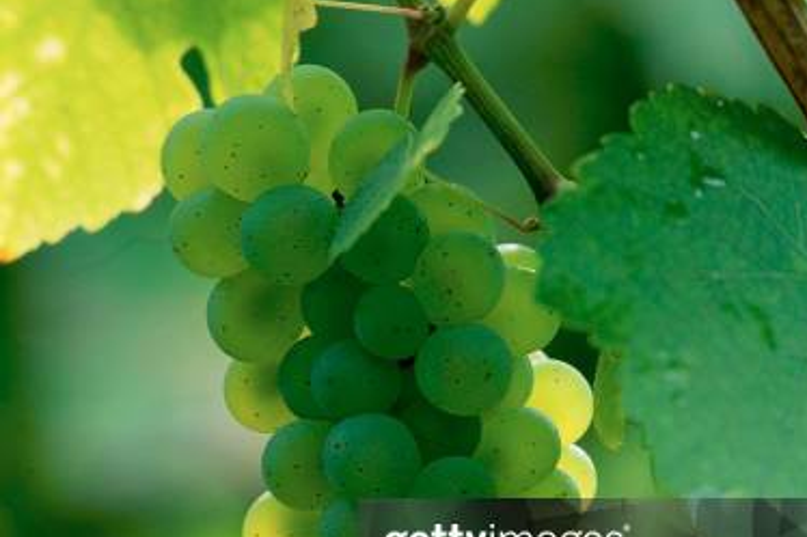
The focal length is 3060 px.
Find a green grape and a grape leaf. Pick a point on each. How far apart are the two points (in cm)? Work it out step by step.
Green grape: pixel (318, 113), depth: about 48.4 cm
Grape leaf: pixel (395, 173), depth: about 43.9 cm
Offset in the image plane: about 1.8 cm
Depth offset = 48.4 - 43.9 = 4.5 cm
Straight-line distance = sqrt(offset in the image plane^2 + depth offset^2) = sqrt(1.8^2 + 4.5^2) = 4.8 cm
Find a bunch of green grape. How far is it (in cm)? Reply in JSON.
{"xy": [383, 402], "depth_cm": 46.5}
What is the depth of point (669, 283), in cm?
42.8
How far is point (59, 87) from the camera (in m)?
0.574
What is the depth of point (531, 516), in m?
0.478
